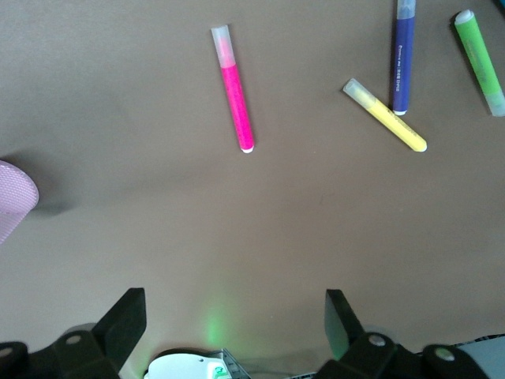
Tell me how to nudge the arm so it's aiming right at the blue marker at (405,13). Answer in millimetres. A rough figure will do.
right 148 millimetres, up 215 millimetres
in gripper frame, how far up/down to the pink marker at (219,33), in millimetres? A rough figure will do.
up 200 millimetres
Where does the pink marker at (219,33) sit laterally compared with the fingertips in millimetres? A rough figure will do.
left 23 millimetres
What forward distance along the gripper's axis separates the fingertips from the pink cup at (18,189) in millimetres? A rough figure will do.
190 millimetres
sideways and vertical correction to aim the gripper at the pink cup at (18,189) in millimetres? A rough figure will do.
left 263 millimetres, up 50 millimetres
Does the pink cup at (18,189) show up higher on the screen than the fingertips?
yes
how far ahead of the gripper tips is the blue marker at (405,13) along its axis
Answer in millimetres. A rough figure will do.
131 millimetres
